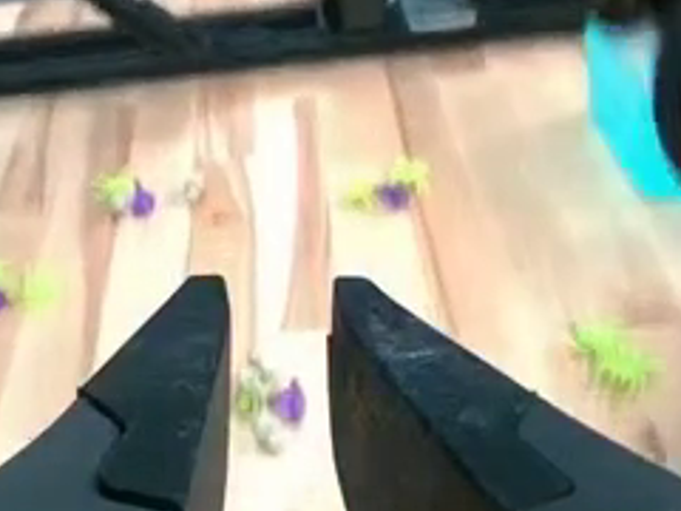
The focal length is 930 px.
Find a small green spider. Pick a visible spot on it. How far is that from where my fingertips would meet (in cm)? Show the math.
Where the fingertips would meet: pixel (297, 331), depth ≈ 10.9 cm
Small green spider: pixel (625, 367), depth ≈ 43.0 cm
Forward = object depth - fingertip depth = 43.0 - 10.9 = 32.1 cm
Right of the fingertips ≈ 18.5 cm
Down from the fingertips ≈ 7.2 cm
Straight-line distance = √(forward² + right² + down²) = √(32.1² + 18.5² + 7.2²) = 37.7 cm
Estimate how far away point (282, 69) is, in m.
0.71
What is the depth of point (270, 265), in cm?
52.8
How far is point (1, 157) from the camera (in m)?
0.66
